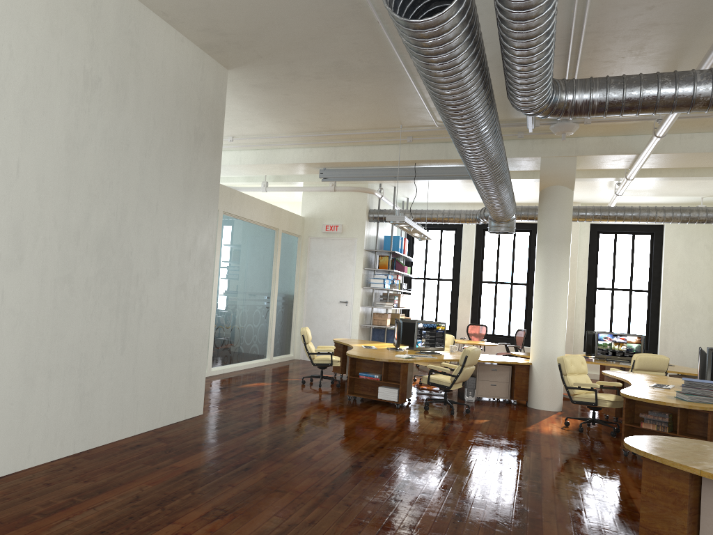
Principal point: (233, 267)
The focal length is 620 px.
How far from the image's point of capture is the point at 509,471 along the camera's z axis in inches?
243

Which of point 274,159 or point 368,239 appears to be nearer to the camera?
point 274,159

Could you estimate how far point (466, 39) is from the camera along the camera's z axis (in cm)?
420

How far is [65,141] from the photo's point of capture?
17.6 feet

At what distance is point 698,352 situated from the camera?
14643 mm

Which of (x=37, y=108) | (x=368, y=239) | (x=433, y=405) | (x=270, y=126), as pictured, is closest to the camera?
(x=37, y=108)

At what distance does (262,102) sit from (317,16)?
3048 millimetres

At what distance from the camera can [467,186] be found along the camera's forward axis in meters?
14.6

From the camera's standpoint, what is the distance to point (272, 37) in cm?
687

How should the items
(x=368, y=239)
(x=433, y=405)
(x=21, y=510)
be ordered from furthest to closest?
(x=368, y=239) → (x=433, y=405) → (x=21, y=510)

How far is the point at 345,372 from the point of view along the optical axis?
40.4 ft

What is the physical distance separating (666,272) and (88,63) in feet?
50.1

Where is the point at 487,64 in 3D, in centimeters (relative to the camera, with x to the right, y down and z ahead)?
(210, -168, 511)

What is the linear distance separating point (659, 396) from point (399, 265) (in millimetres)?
9290

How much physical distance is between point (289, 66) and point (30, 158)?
393 centimetres

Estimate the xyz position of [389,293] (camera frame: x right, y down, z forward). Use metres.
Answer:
(4.07, 0.68, 16.07)

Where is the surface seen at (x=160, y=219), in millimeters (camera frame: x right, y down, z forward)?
(-796, -523, 6765)

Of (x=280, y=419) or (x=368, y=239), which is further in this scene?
(x=368, y=239)

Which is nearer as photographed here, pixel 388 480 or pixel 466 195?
pixel 388 480

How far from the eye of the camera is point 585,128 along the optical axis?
9.40 meters

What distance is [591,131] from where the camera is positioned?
9.52 metres

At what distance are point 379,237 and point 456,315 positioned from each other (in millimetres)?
3536

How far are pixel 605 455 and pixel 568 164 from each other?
488cm
